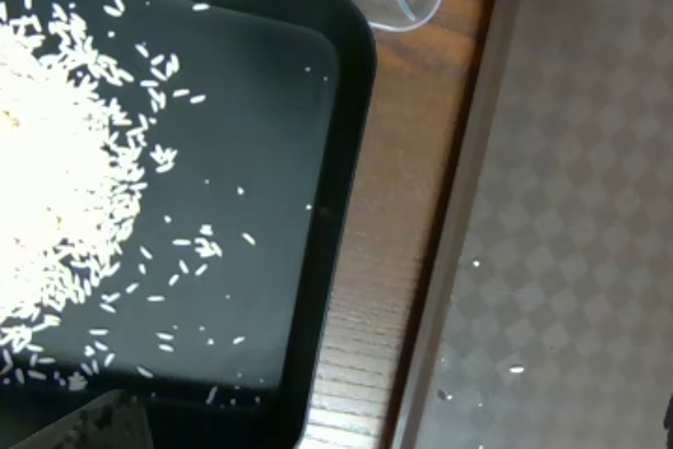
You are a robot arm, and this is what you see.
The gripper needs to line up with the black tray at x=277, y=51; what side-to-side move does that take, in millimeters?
left 52 mm
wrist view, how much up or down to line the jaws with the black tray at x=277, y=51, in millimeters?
up 19 mm
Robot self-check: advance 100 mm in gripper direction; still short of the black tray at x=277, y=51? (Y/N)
Y
